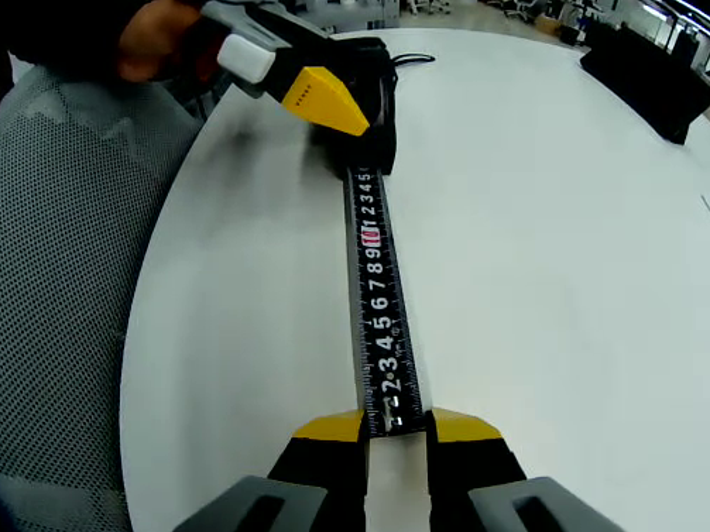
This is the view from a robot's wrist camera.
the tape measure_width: 0.025 metres
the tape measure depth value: 0.122 metres
